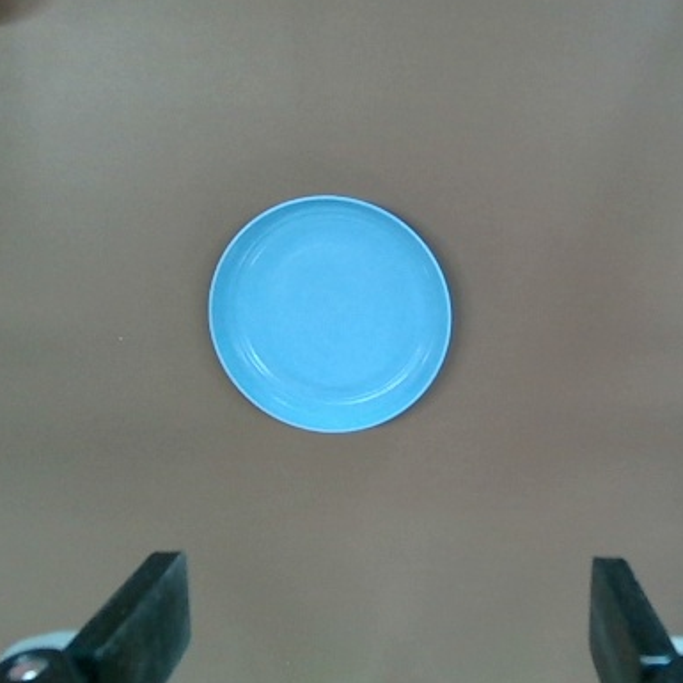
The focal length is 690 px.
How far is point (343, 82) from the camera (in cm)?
54.7
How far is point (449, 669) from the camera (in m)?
0.671
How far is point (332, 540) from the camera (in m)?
0.640
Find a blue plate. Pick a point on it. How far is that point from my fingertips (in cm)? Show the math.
Where the fingertips would meet: pixel (395, 573), depth: about 16.4 cm
Blue plate: pixel (327, 304), depth: about 58.4 cm
Forward = object depth - fingertip depth = 58.4 - 16.4 = 42.0 cm
Right of the fingertips: about -8.6 cm
Down from the fingertips: about -7.6 cm
Distance = sqrt(forward^2 + right^2 + down^2) = sqrt(42.0^2 + (-8.6)^2 + (-7.6)^2) = 43.5 cm
